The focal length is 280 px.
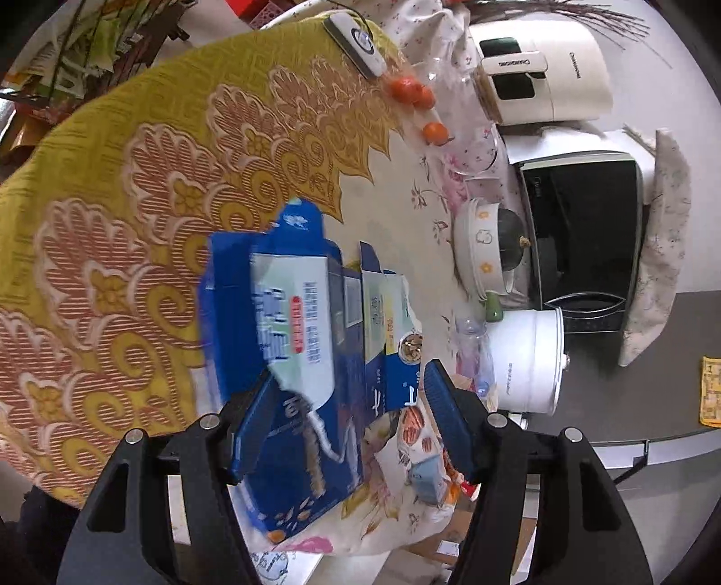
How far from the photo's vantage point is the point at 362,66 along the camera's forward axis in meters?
0.22

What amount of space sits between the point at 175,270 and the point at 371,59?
299 mm

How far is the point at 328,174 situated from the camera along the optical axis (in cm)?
19.7

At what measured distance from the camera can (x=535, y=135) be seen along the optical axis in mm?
408

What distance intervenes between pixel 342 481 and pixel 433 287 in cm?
25.1

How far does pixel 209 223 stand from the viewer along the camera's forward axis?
0.414 ft

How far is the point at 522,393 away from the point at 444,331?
0.24 m

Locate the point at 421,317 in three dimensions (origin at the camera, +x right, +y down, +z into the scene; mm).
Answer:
(75, 22, 311)

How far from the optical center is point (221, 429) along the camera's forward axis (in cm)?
7.2

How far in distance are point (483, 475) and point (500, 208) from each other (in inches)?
15.85

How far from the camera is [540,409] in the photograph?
0.43 meters

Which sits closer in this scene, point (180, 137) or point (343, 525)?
point (180, 137)

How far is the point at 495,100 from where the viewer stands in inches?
9.41

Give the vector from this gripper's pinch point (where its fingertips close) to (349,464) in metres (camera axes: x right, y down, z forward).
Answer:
(-0.004, 0.081, 0.037)

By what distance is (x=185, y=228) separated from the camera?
11.6 cm

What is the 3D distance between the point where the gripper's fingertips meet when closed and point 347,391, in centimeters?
4.8

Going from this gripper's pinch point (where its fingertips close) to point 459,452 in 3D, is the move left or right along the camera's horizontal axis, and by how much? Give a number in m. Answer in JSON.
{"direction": "right", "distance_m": 0.033}

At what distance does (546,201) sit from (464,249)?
220mm

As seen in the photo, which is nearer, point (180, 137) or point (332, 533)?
point (180, 137)

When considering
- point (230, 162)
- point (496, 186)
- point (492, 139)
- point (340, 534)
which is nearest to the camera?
point (230, 162)

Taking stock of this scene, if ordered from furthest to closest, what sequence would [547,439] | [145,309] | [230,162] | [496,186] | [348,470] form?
[496,186]
[348,470]
[230,162]
[145,309]
[547,439]

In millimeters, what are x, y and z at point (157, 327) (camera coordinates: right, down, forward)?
(-92, 14, 104)

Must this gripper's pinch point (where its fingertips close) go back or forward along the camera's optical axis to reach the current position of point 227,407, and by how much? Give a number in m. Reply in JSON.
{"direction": "back", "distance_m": 0.048}

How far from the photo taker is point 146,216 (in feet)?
0.32

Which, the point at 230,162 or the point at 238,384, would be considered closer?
the point at 238,384

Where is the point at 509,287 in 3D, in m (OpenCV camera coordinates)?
(0.268, -0.018, 0.431)

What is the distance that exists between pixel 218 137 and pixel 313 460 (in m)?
0.20
